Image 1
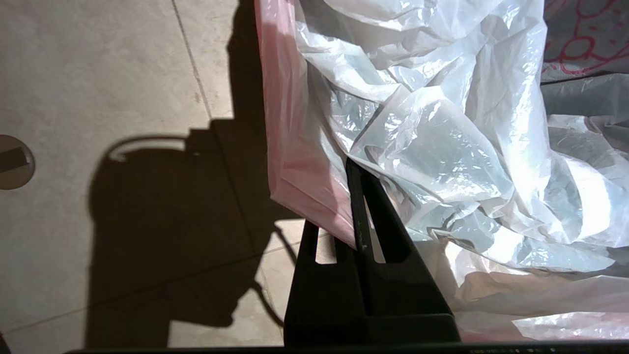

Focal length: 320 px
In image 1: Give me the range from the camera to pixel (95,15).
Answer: 0.326 metres
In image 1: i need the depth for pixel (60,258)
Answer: 0.356 metres
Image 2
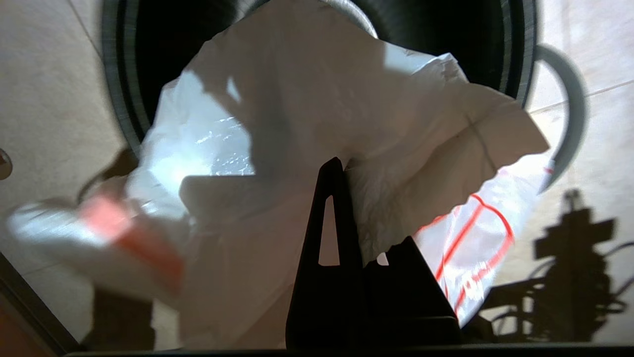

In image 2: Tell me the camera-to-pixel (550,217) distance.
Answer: 0.538 metres
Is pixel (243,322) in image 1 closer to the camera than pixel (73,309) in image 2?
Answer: Yes
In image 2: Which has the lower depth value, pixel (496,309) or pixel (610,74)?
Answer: Pixel (610,74)
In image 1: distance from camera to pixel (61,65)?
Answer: 0.329 metres
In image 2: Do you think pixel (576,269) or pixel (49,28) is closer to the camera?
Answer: Pixel (49,28)
